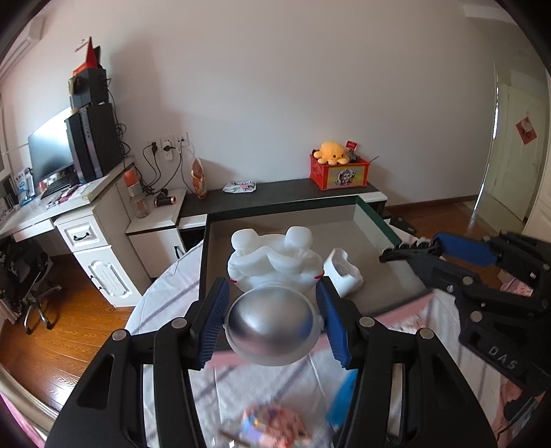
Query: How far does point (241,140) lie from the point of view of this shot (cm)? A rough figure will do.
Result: Point (241,140) sits about 117 centimeters away.
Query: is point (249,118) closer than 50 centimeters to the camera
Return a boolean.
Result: False
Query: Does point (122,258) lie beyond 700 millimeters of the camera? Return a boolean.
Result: True
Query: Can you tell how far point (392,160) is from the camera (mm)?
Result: 1429 millimeters, roughly.
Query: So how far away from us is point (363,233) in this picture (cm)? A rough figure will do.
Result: It's 37 centimeters away.
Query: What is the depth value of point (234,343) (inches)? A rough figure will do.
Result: 3 inches, roughly.
